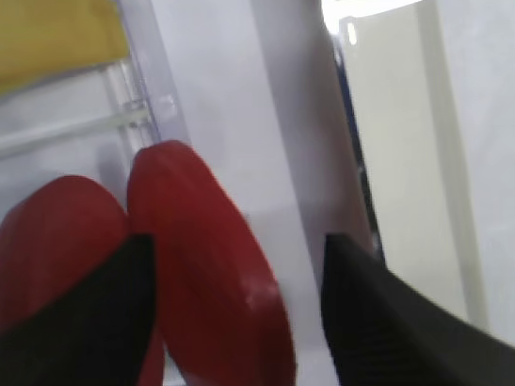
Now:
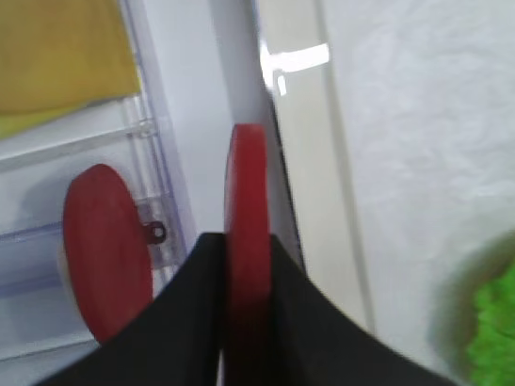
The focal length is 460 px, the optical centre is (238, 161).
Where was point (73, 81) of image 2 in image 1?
[0, 42]
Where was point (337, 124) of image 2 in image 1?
[438, 104]
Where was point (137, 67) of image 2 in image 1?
[121, 18]
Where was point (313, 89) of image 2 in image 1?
[402, 48]
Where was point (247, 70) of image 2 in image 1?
[294, 19]
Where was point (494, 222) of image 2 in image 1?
out of view
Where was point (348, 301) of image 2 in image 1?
hidden
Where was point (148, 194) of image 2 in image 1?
hidden
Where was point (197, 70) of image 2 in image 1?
[215, 21]
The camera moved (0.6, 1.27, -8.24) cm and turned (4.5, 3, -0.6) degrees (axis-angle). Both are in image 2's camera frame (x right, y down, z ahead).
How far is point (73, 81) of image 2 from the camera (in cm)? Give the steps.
Same point in image 1: (0, 42)
Lens distortion: small
With the camera's turn undone = (0, 42) rotated by (-4.5, -3, 0.6) degrees = (-26, 74)
Parallax in x = -26 - 73 = -99 px
Pixels from centre = -26 - 238 = -264 px
Depth = (focal length · move right - pixels from centre · move ahead) / parallax = (460 · 0.6 - (-264) · (-8.24)) / (-99) = (276 - 2175.36) / (-99) = -1899.36 / (-99) = 19.2 cm
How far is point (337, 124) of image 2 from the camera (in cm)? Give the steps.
Same point in image 1: (438, 104)
Lens distortion: small
With the camera's turn undone = (438, 104) rotated by (-4.5, -3, 0.6) degrees = (409, 143)
Parallax in x = 409 - 337 = 72 px
Pixels from centre = 409 - 238 = 171 px
Depth = (focal length · move right - pixels from centre · move ahead) / parallax = (460 · 0.6 - 171 · (-8.24)) / 72 = (276 - (-1409.04)) / 72 = 1685.04 / 72 = 23.4 cm
